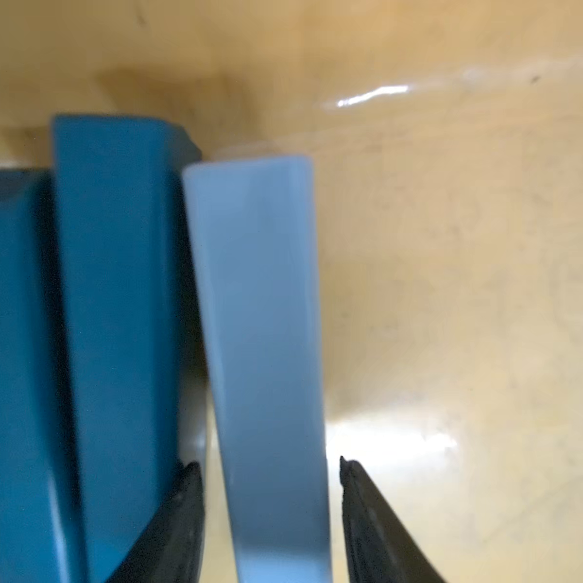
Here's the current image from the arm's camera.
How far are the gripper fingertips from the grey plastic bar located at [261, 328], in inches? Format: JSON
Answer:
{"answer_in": 2.0}
